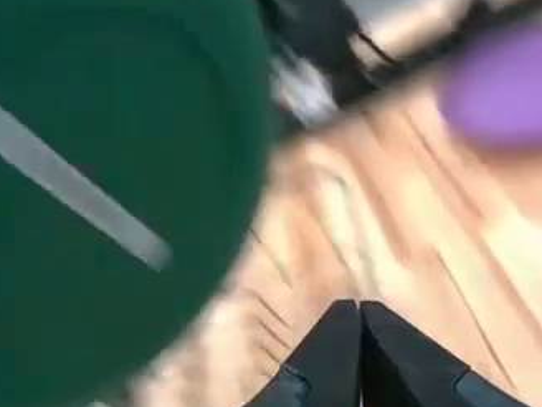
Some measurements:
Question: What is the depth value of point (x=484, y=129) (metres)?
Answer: 0.59 m

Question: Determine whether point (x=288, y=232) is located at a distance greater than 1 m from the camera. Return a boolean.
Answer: false

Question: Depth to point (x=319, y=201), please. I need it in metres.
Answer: 0.65 m

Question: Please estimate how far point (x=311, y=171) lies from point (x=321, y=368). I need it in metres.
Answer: 0.62 m

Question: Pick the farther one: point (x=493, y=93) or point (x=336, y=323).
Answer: point (x=493, y=93)

